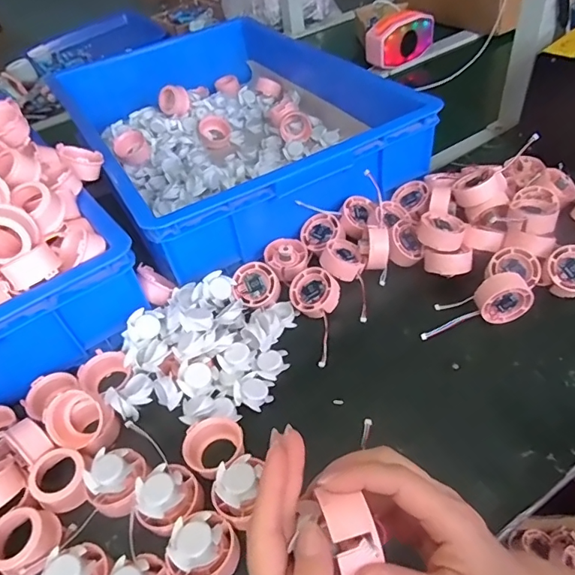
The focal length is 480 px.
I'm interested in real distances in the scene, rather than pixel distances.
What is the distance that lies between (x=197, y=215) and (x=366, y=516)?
0.384 m

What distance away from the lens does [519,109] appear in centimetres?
74.1

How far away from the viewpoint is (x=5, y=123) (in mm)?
599

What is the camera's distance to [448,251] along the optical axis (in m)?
0.552

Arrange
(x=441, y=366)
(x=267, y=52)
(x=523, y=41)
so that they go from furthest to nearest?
(x=267, y=52)
(x=523, y=41)
(x=441, y=366)

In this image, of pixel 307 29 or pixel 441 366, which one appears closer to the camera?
pixel 441 366

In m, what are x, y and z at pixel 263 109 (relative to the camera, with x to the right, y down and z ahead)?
(-0.044, -0.335, 0.931)

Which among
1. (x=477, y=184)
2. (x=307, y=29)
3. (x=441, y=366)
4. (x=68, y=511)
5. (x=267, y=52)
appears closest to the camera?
(x=68, y=511)

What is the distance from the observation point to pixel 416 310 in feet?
1.766

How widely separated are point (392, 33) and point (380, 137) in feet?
1.541

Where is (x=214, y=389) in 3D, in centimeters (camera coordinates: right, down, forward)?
(-7.5, 10.6, 48.7)

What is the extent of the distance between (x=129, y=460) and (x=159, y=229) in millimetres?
239

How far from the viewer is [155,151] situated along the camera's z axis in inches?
32.03

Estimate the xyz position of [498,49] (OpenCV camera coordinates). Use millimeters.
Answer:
(447, -502, 1024)

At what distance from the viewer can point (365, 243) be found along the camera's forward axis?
57.3cm

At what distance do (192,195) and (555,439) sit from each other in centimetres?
54.8

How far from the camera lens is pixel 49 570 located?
0.354 meters

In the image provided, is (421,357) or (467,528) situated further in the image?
(421,357)

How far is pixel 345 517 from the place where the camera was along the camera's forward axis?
0.237 metres

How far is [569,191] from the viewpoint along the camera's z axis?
0.607 meters

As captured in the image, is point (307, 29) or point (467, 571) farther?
point (307, 29)

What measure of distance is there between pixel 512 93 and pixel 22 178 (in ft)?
2.312

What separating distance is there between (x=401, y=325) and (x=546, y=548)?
539 millimetres
